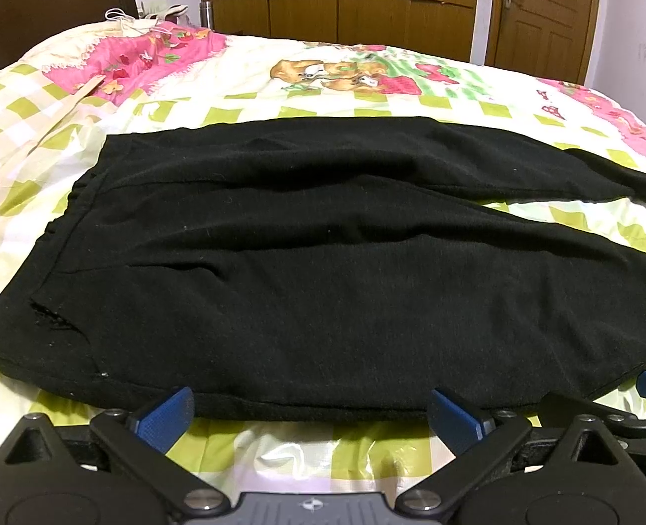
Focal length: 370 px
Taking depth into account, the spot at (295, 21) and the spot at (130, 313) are 227.5 cm apart.
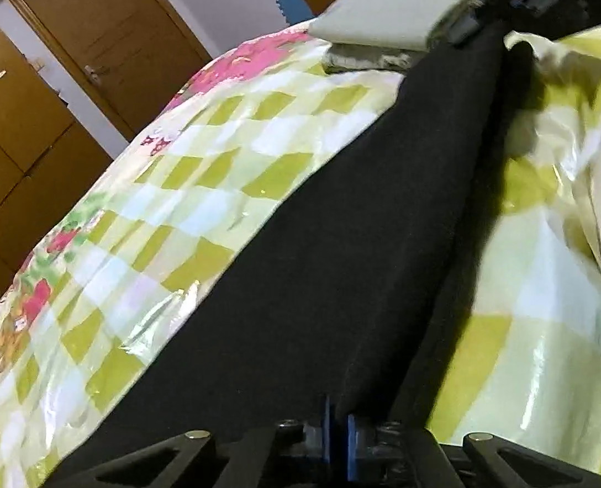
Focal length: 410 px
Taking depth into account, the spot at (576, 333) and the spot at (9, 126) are 244.7 cm apart.
